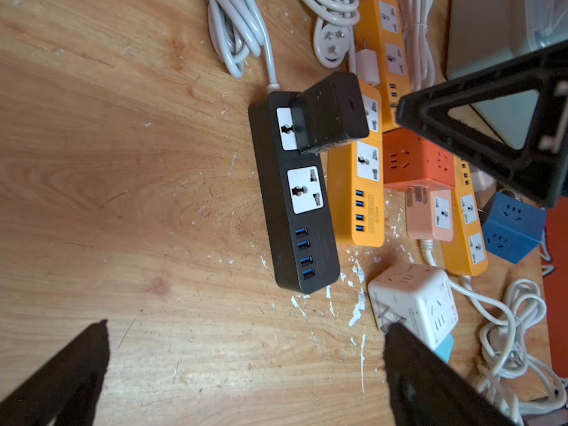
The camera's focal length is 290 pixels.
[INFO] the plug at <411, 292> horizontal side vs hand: Right
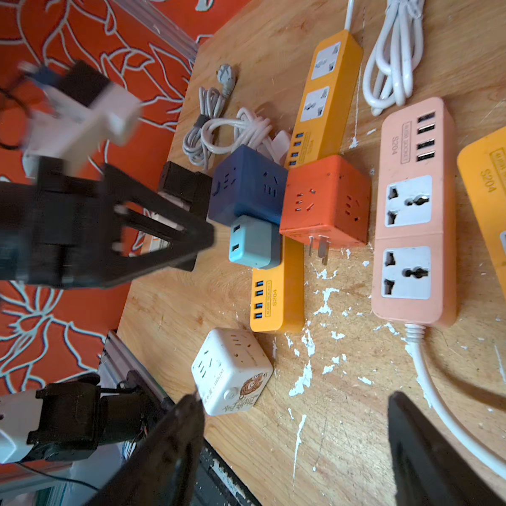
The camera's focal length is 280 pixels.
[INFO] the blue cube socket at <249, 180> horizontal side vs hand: Left
